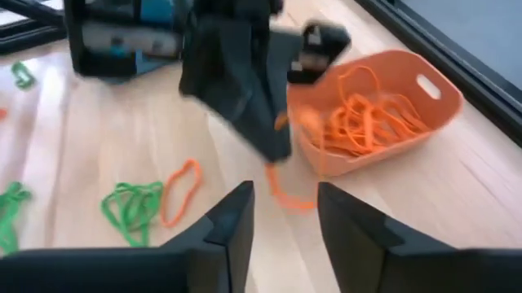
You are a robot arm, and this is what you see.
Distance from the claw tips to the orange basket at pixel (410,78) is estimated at 257 millimeters.
